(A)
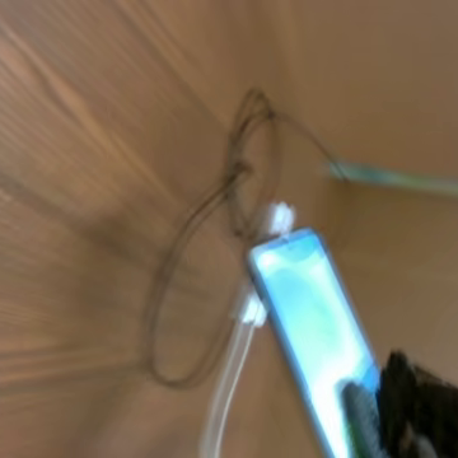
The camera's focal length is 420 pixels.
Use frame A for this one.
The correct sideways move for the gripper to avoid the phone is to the left.
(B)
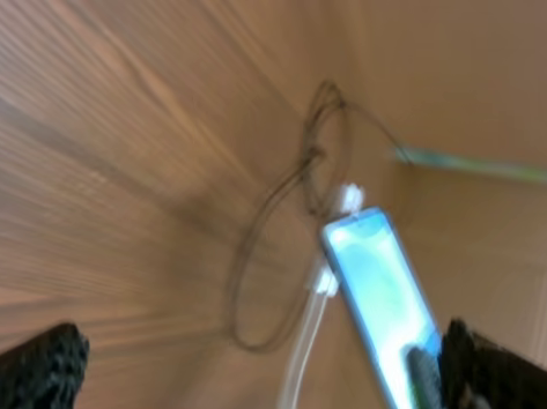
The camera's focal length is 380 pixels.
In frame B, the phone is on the right.
